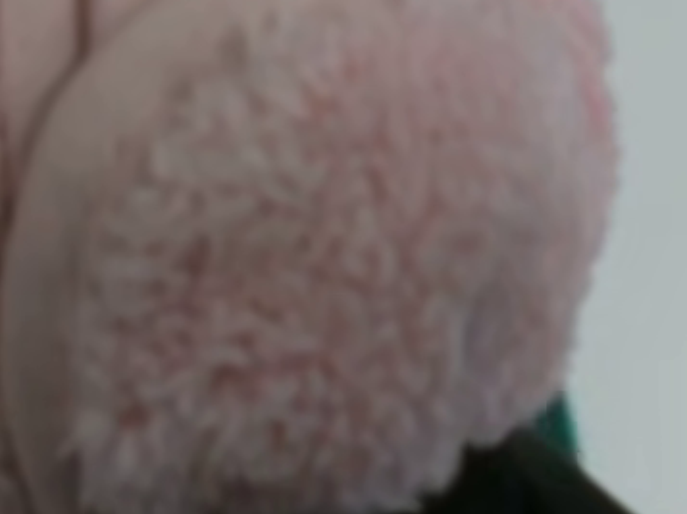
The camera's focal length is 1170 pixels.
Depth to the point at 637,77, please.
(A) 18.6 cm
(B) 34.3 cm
(B)

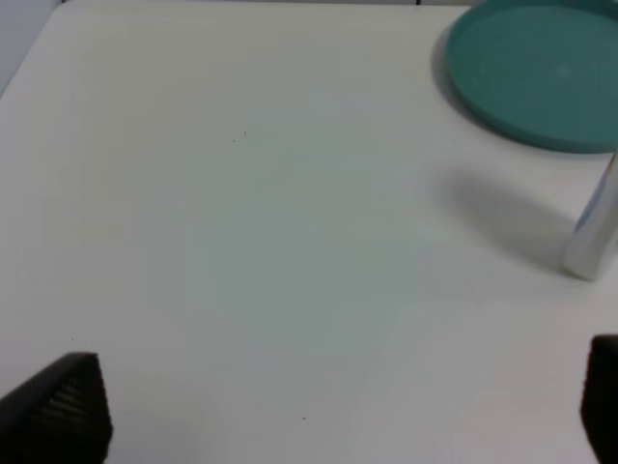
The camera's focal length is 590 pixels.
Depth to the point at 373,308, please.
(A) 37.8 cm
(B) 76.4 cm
(A)

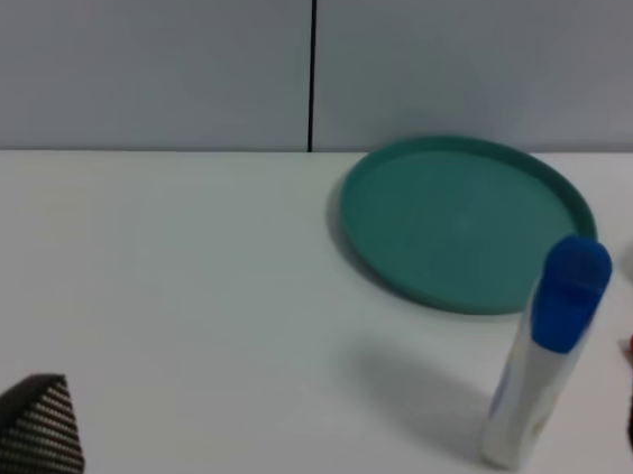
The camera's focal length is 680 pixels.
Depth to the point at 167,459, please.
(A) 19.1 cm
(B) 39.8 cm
(B)

